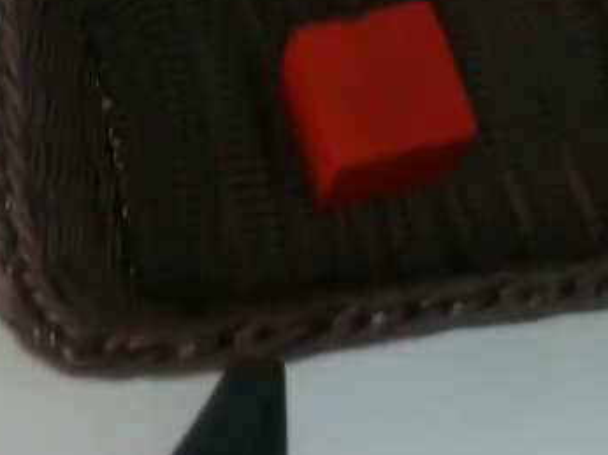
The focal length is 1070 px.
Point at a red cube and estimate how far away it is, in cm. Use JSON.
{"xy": [378, 102], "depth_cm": 33.8}
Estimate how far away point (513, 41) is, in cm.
41.7
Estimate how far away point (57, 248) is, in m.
0.31
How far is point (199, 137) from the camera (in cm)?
38.3
